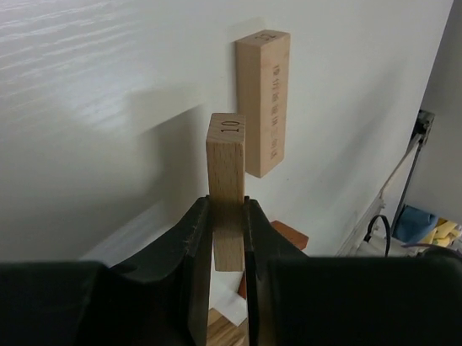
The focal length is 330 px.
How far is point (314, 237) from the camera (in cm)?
37.0
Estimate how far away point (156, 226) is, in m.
0.153
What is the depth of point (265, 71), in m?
0.154
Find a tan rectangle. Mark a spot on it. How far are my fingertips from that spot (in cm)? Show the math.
Where the fingertips would meet: at (227, 204), depth ≈ 14.9 cm
Tan rectangle: at (262, 53), depth ≈ 14.7 cm
Forward = object depth - fingertip depth = 14.7 - 14.9 = -0.2 cm
Right of the fingertips ≈ 1.6 cm
Down from the fingertips ≈ -6.8 cm
Total distance = sqrt(forward^2 + right^2 + down^2) = sqrt((-0.2)^2 + 1.6^2 + (-6.8)^2) = 7.0 cm
